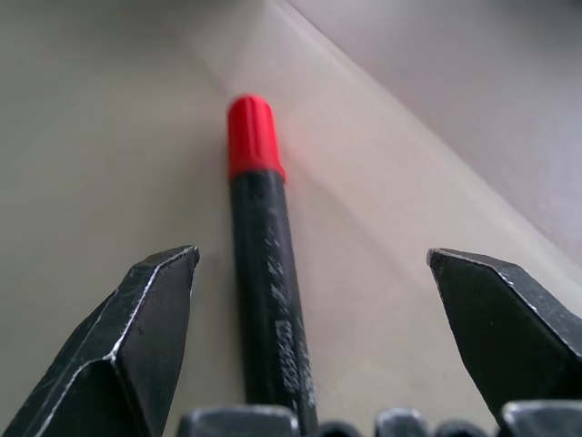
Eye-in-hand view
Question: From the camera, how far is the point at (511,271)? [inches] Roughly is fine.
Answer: 3 inches from the camera.

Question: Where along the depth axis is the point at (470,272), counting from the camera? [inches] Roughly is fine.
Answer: 3 inches, roughly.

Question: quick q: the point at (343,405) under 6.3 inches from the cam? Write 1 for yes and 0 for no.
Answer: 1

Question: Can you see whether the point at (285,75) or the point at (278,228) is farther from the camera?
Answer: The point at (285,75) is further away.

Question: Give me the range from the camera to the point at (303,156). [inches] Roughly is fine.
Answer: I'd estimate 6 inches.

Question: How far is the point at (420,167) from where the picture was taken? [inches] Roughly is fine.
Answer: Depth: 6 inches.

